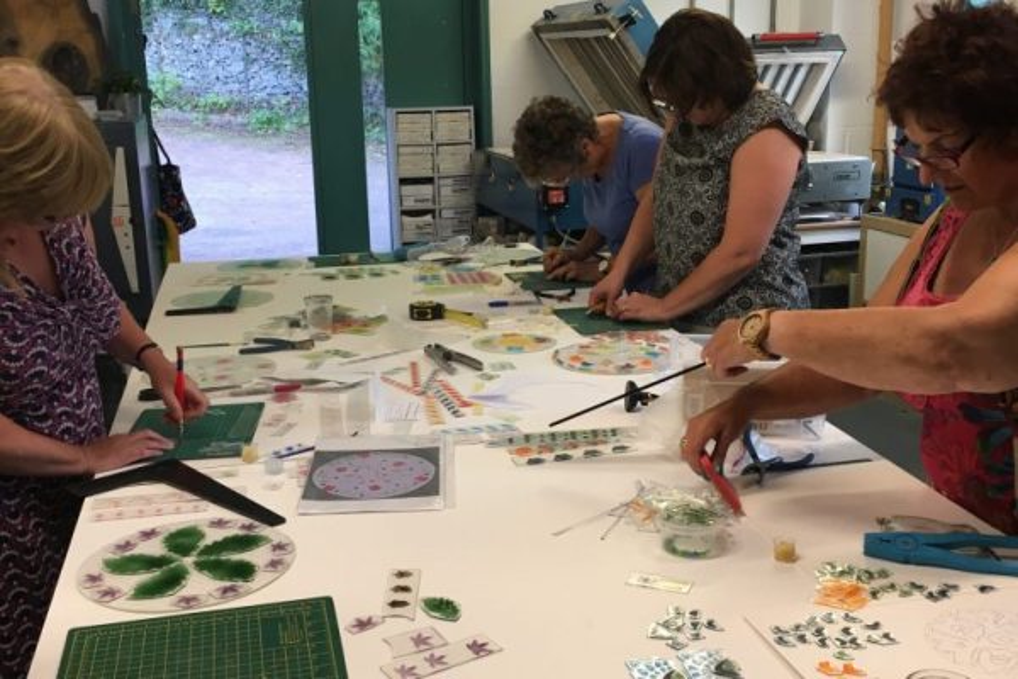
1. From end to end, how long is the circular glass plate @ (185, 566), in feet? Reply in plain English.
It's about 0.9 ft long.
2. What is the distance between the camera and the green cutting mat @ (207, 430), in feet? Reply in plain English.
The camera is 7.8 ft from the green cutting mat @ (207, 430).
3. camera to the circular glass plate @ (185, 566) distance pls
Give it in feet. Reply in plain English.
About 6.3 ft from the camera.
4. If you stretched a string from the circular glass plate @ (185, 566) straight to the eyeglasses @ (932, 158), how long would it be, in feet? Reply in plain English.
The distance is about 3.5 ft.
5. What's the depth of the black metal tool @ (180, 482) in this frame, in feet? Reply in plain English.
Its depth is about 7.0 ft.
